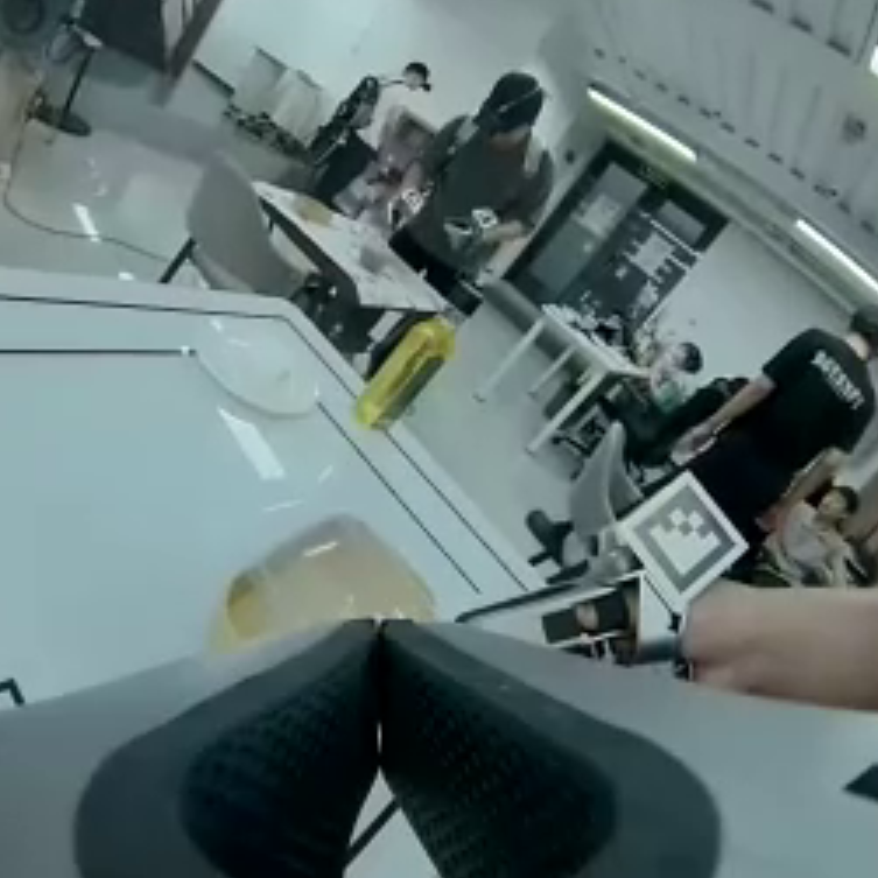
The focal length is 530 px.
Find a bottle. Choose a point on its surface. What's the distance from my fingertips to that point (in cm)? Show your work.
Where the fingertips would meet: pixel (412, 612), depth ≈ 11.0 cm
Bottle: pixel (421, 351), depth ≈ 59.9 cm
Ahead = object depth - fingertip depth = 59.9 - 11.0 = 48.9 cm
Right of the fingertips ≈ 4.3 cm
Down from the fingertips ≈ -7.4 cm
Total distance = √(ahead² + right² + down²) = √(48.9² + 4.3² + (-7.4)²) = 49.6 cm
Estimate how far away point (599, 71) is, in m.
4.372
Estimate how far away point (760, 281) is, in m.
4.423
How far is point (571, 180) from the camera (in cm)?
487.9
